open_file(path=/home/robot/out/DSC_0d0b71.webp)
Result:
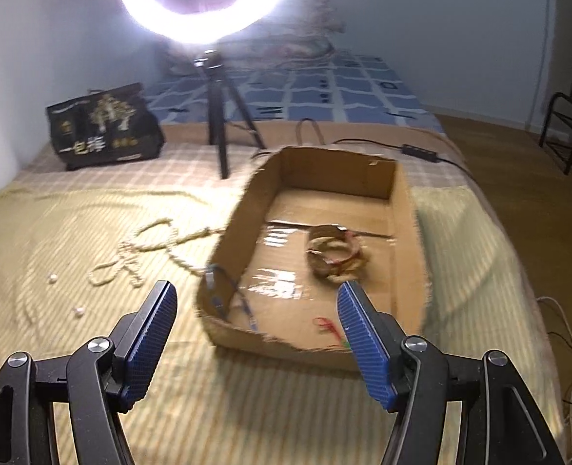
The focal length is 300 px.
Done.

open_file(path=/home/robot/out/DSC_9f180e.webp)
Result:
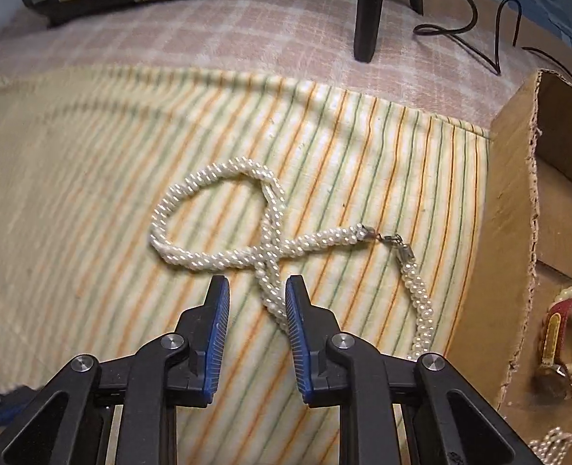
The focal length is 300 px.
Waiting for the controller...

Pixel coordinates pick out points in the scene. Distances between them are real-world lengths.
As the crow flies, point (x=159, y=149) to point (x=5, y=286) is 144 mm.
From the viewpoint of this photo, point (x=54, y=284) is 135 mm away.
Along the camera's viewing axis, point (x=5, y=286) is 132 mm out.
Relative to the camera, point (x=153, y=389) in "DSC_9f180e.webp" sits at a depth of 59 mm.
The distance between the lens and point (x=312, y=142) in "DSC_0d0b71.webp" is 531 mm.
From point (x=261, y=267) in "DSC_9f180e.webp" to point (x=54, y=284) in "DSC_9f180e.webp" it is 122 mm.
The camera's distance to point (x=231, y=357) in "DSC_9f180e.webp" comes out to 127 mm.
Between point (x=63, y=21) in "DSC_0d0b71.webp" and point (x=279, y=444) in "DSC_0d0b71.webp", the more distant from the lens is point (x=63, y=21) in "DSC_0d0b71.webp".
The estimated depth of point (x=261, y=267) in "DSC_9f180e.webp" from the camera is 137 mm.
